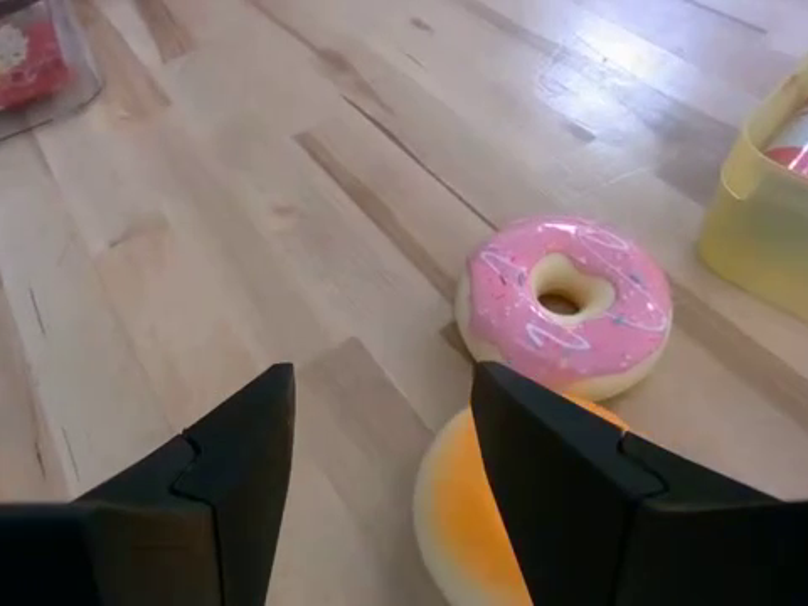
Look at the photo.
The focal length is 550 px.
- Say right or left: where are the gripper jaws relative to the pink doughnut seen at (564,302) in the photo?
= left
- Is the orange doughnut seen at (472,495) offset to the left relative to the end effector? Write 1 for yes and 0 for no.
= 0
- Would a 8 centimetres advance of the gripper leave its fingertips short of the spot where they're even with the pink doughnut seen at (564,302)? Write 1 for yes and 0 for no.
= 1
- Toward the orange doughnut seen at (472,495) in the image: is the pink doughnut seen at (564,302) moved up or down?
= down
